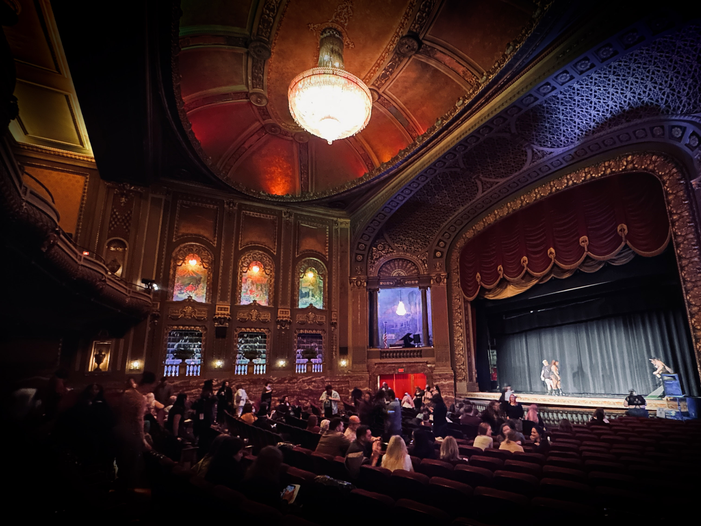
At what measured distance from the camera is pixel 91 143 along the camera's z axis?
1236 cm

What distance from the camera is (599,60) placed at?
340 inches

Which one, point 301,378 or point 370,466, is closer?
point 370,466

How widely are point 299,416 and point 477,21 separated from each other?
10.8 meters

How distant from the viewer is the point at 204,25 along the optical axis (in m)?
11.2

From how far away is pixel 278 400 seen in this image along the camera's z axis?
13518 mm

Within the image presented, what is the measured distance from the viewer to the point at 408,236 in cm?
1737

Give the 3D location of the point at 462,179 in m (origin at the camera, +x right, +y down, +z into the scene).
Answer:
(4.02, -2.99, 14.26)

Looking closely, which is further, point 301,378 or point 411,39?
point 301,378

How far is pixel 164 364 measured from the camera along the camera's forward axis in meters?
14.2

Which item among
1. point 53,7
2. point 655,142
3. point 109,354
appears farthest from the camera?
point 109,354

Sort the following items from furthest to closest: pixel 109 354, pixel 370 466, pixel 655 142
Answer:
pixel 109 354
pixel 655 142
pixel 370 466

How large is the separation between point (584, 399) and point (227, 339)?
12076 mm

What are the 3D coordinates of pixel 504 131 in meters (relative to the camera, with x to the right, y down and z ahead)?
(4.52, -3.85, 11.59)

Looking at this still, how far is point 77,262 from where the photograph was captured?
9.04 m

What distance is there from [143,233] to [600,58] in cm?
1441

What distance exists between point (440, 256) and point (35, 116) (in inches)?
547

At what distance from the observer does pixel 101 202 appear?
1440 cm

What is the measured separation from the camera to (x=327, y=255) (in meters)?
17.6

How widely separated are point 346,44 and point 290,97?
2.52 meters

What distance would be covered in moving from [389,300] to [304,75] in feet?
39.7

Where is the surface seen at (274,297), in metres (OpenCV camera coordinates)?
(-2.92, 1.35, 16.43)
